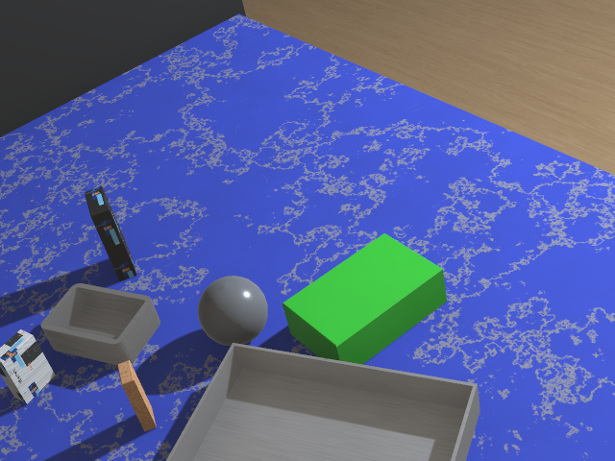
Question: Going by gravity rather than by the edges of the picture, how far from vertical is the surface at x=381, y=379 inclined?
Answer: 0°.

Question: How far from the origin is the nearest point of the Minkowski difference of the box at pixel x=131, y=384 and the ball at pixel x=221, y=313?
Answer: 3 inches.

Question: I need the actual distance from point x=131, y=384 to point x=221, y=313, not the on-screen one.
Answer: 4 inches.

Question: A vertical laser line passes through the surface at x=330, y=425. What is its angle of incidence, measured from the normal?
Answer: 0°.

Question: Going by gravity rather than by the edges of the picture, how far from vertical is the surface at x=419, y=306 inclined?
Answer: 0°.

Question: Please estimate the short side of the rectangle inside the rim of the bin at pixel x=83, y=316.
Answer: 2 inches.

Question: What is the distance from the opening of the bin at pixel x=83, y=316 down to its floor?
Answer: 1 inch.

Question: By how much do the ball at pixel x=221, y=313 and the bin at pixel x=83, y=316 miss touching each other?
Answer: 2 inches.

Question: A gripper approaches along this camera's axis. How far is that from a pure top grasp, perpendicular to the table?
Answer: 51°.

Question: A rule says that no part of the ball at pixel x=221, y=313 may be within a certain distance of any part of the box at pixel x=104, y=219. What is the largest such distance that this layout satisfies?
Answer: 5 inches.

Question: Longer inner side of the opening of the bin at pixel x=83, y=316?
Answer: 3 inches.

